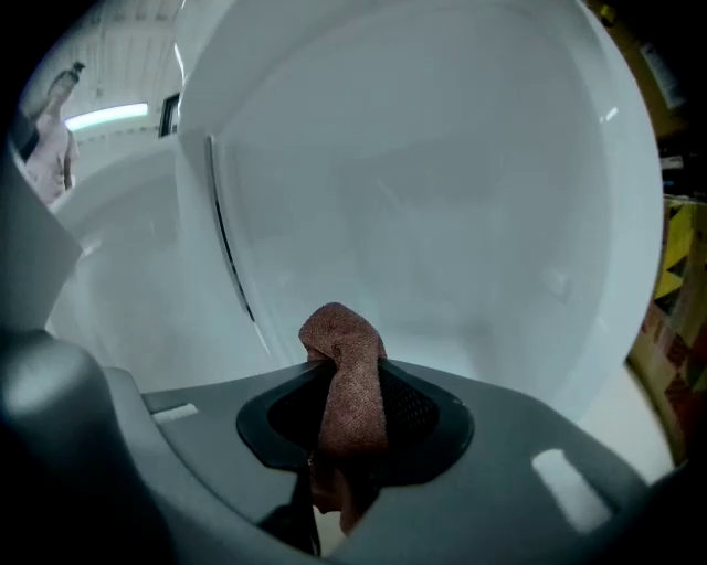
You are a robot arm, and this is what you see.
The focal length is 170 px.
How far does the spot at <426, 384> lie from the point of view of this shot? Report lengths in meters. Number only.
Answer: 0.06
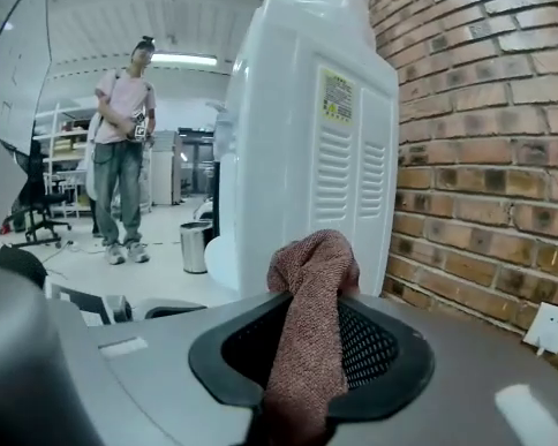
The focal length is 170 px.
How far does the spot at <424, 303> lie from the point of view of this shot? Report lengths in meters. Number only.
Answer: 0.32
